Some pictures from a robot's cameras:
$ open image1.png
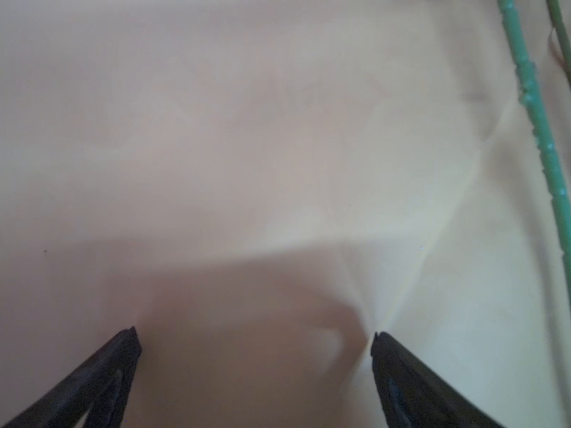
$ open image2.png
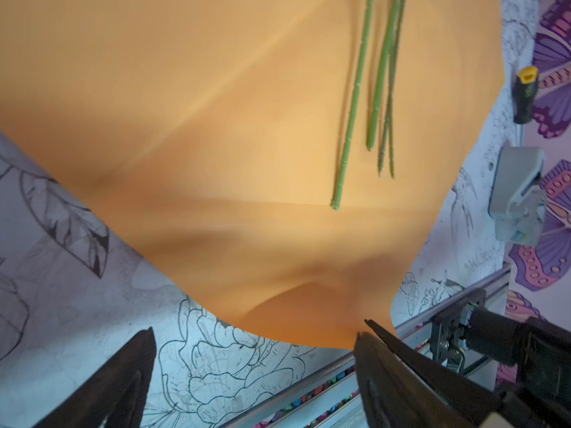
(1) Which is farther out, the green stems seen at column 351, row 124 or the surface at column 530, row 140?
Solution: the surface at column 530, row 140
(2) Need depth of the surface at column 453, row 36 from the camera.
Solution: 31.6 centimeters
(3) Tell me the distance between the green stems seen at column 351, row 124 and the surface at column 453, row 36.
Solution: 22.5 centimeters
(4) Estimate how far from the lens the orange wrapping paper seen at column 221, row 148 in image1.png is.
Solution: 10.6 centimeters
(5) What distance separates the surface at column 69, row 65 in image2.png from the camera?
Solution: 8.8 centimeters
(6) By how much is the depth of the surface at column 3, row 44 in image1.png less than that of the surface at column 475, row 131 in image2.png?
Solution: 30.8 centimeters
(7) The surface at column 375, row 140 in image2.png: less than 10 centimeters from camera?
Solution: no
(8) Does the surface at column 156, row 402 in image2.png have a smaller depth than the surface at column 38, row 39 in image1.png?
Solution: no
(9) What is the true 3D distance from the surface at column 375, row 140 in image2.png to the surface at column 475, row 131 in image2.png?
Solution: 26.4 centimeters
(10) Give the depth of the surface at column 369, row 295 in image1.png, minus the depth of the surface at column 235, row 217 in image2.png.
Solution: -3.7 centimeters
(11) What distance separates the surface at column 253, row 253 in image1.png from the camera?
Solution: 10.4 centimeters
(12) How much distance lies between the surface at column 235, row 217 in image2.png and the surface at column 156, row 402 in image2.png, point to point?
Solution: 10.9 centimeters
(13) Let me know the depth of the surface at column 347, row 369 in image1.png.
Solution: 10.7 centimeters
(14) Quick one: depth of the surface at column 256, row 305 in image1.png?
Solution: 10.2 centimeters
